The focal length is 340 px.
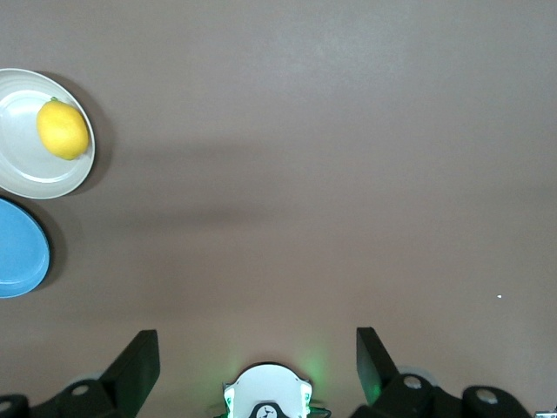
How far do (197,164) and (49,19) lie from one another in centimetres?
29.1

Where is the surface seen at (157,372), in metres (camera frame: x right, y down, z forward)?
(-0.054, 0.070, 0.145)

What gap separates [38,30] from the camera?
1.607ft

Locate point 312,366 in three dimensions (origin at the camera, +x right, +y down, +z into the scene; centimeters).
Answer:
(6.6, 32.7, 70.5)

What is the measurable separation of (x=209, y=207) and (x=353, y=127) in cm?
27.9

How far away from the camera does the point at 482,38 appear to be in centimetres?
51.5

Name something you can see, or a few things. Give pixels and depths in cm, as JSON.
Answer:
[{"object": "table", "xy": [258, 357], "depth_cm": 69.2}]

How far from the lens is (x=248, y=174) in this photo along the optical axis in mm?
570

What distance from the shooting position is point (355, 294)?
0.654m

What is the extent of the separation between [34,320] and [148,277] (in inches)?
9.72

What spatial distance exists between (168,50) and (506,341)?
85.5 centimetres

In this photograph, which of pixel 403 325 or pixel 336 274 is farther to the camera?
pixel 403 325

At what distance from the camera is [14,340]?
658 mm

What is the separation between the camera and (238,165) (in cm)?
56.5

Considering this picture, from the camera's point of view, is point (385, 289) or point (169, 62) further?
point (385, 289)

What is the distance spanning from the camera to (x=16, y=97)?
51.1 centimetres

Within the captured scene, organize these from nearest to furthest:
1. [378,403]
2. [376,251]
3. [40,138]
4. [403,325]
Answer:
[378,403] < [40,138] < [376,251] < [403,325]

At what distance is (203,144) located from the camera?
55.2cm
